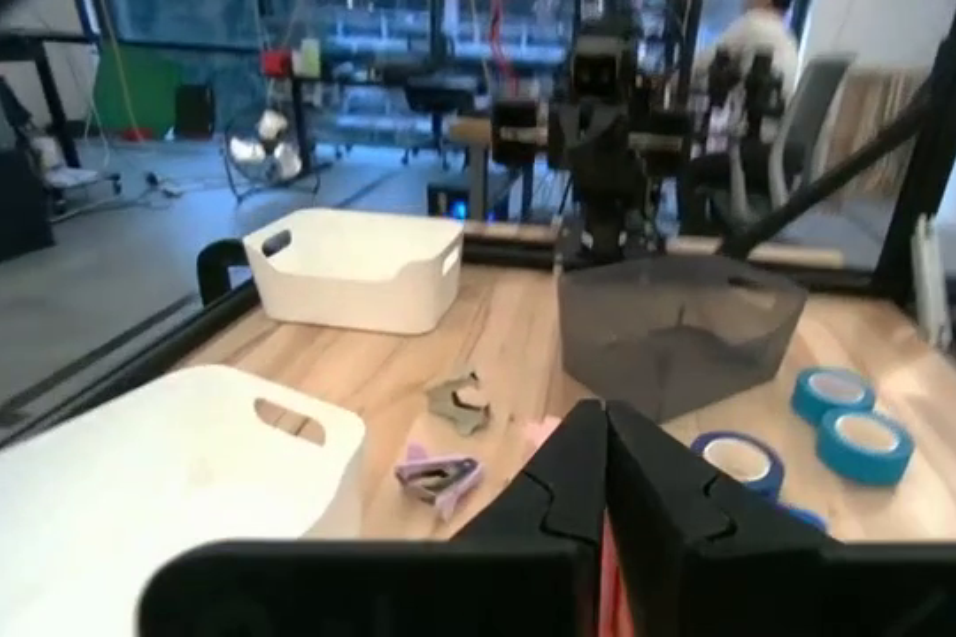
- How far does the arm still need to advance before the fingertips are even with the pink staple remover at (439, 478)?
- 21.4 cm.
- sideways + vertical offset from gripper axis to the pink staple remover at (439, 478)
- Left: 8.3 cm, down: 16.2 cm.
